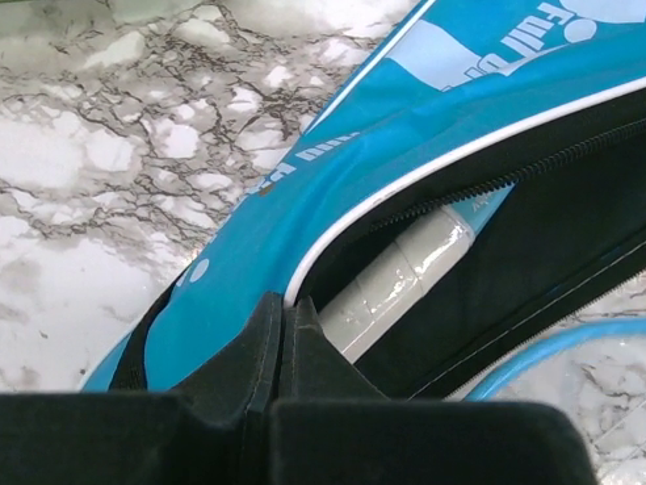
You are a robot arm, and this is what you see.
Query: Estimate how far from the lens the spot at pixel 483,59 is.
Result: 268 millimeters.
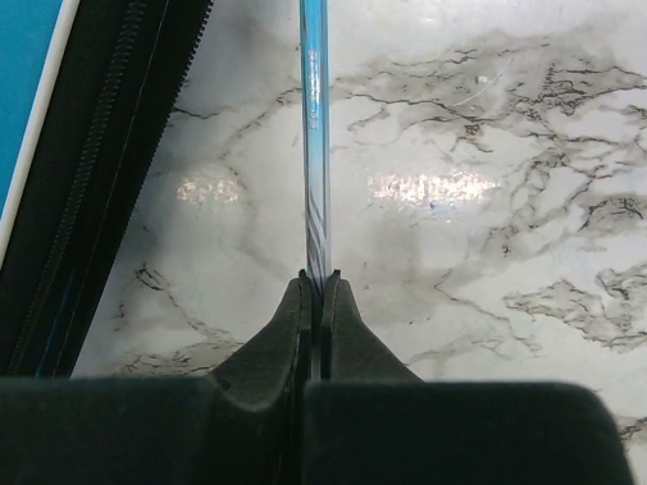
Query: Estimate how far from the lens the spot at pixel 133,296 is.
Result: 205 millimeters.
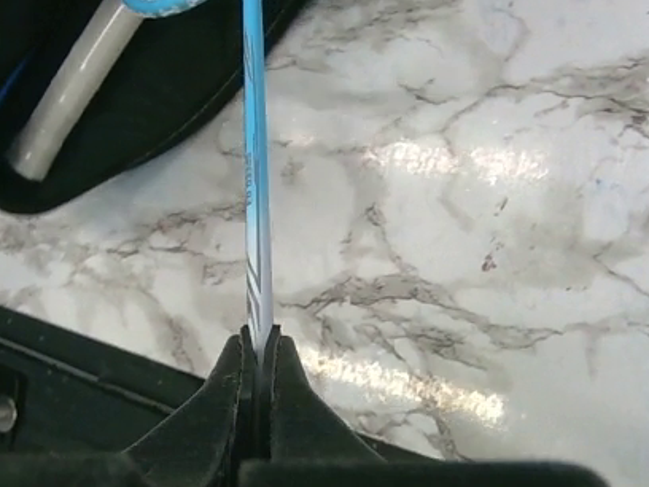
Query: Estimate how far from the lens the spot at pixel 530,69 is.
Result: 320 millimeters.
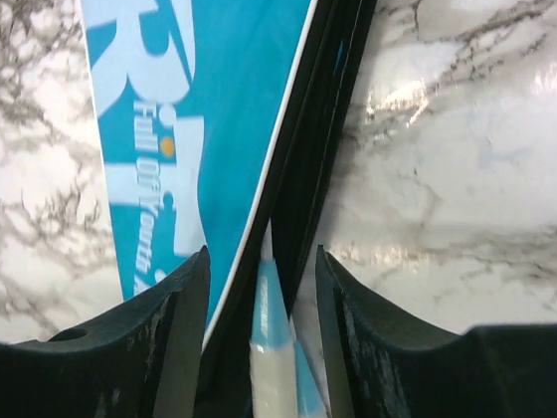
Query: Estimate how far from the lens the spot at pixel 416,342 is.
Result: 67 millimeters.
